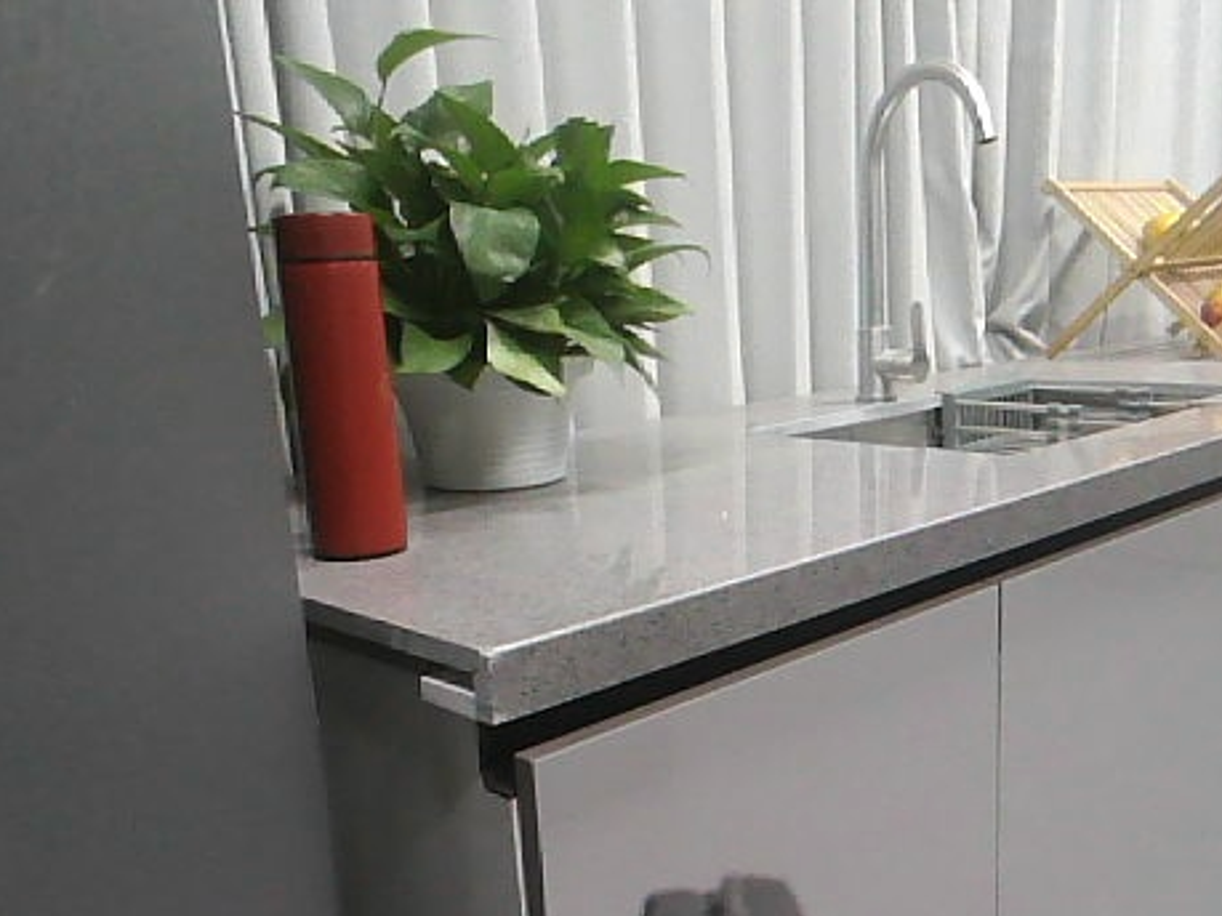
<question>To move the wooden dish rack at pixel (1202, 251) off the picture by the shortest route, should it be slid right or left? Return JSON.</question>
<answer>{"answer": "right"}</answer>
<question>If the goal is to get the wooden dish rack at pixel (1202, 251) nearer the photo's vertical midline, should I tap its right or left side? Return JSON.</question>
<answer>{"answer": "right"}</answer>
